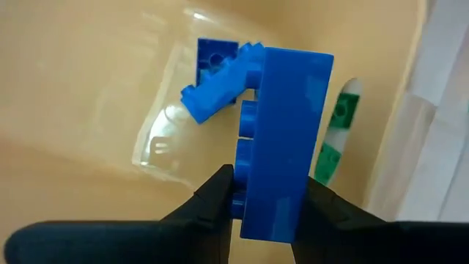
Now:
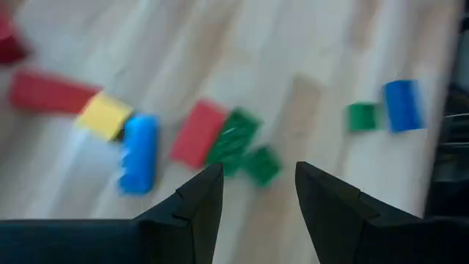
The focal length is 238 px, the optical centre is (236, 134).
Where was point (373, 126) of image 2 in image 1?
out of view
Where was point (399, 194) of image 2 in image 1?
out of view
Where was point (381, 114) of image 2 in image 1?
out of view
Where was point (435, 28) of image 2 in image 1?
out of view
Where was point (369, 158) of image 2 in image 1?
out of view
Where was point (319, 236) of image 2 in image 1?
on the gripper
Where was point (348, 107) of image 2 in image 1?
out of view
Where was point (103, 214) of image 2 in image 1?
out of view
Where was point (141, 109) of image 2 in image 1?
out of view
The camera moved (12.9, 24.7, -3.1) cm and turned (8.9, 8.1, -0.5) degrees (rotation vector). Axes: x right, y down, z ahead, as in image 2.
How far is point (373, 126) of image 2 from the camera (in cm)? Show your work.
Match in image 1: out of view, so can't triangulate
Depth by eye ~ 28.0 cm
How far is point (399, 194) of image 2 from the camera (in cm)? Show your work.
Match in image 1: out of view, so can't triangulate
Depth by eye ~ 30.6 cm
